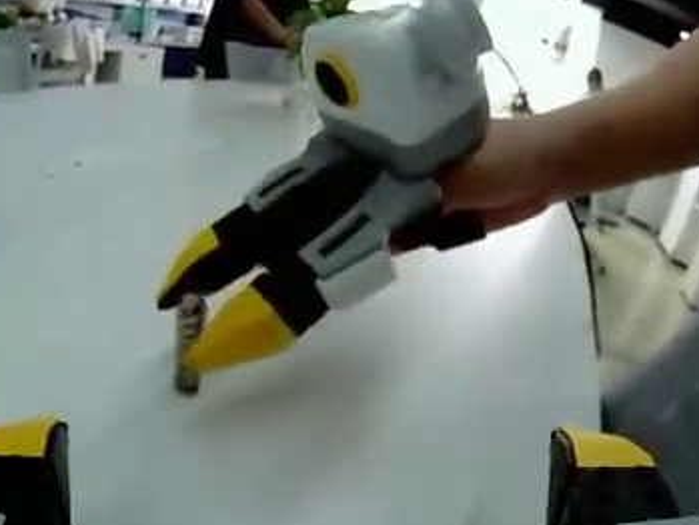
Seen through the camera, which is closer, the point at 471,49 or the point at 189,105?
the point at 471,49

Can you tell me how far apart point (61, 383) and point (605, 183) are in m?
0.319

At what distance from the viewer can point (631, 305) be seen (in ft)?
8.358

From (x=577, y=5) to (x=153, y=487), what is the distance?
535.2cm

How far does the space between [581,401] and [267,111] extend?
0.910 metres

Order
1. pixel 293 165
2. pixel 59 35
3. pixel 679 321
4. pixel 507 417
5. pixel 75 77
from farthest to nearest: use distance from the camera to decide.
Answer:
1. pixel 679 321
2. pixel 75 77
3. pixel 59 35
4. pixel 507 417
5. pixel 293 165

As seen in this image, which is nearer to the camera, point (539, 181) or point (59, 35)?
point (539, 181)

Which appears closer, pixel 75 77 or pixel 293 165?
pixel 293 165

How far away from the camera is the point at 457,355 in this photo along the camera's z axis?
29.7cm

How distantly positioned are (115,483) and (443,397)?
0.193 metres

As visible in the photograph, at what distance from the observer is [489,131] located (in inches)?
7.64

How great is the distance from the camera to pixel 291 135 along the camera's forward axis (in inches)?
31.19

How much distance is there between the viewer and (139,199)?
0.394 metres

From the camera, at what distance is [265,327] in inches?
6.90

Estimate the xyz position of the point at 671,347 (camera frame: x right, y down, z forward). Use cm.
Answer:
(24.5, 6.8, 24.9)

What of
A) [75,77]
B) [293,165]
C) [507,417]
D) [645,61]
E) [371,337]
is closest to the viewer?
[293,165]

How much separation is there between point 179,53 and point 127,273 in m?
4.394

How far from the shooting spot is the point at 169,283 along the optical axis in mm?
201

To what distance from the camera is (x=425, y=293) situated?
1.203 feet

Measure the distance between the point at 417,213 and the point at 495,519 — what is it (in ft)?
0.519

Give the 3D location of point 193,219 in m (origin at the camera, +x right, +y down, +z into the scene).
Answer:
(-0.149, -0.040, 0.384)

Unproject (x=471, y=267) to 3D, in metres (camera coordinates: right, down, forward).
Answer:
(0.129, 0.006, 0.436)

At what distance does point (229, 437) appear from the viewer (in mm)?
191
